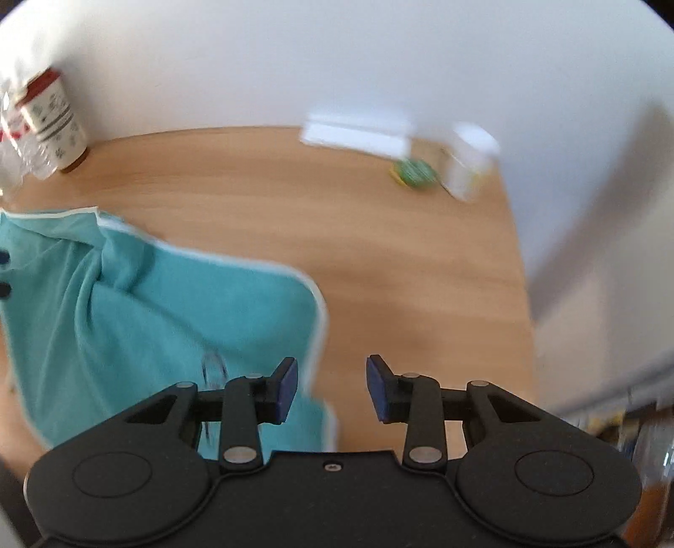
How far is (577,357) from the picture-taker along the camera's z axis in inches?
13.12

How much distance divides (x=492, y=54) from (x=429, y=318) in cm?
29.5

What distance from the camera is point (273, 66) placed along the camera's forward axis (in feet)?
0.977

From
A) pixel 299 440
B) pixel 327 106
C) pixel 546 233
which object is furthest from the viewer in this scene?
pixel 546 233

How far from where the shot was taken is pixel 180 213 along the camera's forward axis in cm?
31.0

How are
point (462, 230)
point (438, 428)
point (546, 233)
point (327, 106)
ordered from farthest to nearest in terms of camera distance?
point (546, 233) > point (327, 106) > point (462, 230) > point (438, 428)

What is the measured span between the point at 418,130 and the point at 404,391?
35.4 centimetres

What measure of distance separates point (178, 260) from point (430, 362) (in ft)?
0.805

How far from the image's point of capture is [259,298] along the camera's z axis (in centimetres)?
25.5

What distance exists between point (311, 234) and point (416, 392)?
0.729 ft

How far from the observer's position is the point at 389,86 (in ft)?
1.004

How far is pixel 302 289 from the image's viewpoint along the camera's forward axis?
25.8 cm

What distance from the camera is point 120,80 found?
11.74 inches

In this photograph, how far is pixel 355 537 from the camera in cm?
3.6

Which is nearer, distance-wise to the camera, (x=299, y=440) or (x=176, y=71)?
(x=299, y=440)

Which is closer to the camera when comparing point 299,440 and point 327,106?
point 299,440

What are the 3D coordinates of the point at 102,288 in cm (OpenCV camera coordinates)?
(-22.4, 0.5, 24.2)

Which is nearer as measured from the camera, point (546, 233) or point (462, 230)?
point (462, 230)

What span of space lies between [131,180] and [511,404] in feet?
1.520

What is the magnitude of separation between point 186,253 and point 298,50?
0.257 m

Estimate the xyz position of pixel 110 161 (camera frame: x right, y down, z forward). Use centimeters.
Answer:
(-35.7, -19.6, 37.7)

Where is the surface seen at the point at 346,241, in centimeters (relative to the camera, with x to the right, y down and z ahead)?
(1.3, -3.9, 28.4)

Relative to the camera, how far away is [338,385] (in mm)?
221
